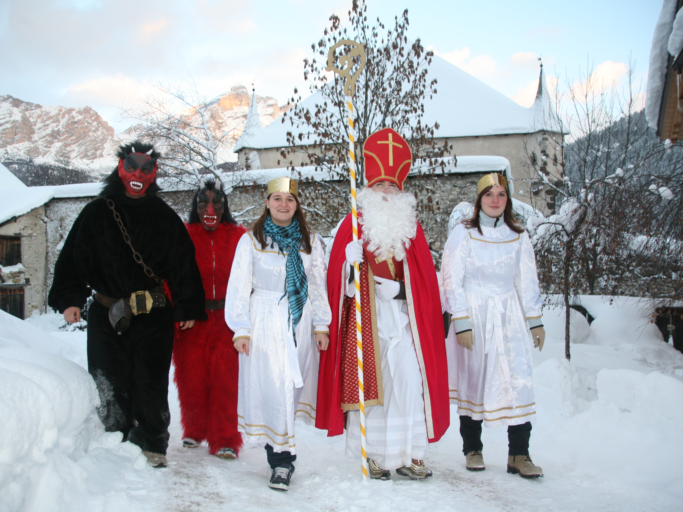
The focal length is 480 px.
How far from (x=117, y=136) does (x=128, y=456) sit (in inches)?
579

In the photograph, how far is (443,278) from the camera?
3634 mm

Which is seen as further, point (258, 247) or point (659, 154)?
point (659, 154)

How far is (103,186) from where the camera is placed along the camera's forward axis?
11.2 ft

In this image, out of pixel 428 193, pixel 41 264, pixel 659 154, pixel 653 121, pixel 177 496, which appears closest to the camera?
pixel 177 496

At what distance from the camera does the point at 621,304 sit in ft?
31.6

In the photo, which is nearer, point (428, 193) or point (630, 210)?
point (630, 210)

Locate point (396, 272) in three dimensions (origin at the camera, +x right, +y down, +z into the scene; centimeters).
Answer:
(40, 12, 349)

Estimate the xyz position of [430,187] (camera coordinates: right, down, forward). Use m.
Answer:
(2.22, -1.70, 12.02)

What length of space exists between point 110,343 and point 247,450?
1.49m

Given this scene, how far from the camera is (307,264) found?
11.5 ft

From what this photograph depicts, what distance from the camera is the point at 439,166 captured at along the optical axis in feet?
38.0

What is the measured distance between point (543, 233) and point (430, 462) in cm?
481

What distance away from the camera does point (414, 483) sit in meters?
3.14

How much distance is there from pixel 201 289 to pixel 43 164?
145ft

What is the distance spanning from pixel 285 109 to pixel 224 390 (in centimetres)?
789

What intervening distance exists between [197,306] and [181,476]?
114cm

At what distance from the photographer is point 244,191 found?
13683 mm

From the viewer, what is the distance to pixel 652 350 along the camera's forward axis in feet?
27.8

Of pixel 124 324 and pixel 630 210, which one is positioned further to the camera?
pixel 630 210

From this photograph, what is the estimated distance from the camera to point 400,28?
29.8 feet

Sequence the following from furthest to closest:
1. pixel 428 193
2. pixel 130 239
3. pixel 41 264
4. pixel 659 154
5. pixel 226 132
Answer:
pixel 41 264 → pixel 226 132 → pixel 428 193 → pixel 659 154 → pixel 130 239

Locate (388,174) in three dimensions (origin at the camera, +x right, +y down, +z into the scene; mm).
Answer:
(342, -597, 3512)
